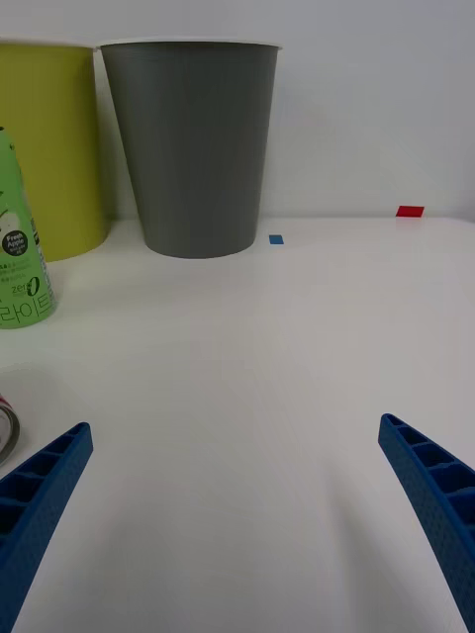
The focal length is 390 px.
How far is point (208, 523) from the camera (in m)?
0.198
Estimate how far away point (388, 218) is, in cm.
64.8
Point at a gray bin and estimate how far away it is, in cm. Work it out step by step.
Location: (195, 136)
Endpoints: (190, 42), (190, 257)
Size in the image = 257 − 42 = 215 px
True size ≈ 22.5 cm
Depth = focal length × true size / size in the image = 390 × 22.5 / 215 = 40.8 cm
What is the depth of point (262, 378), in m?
0.295
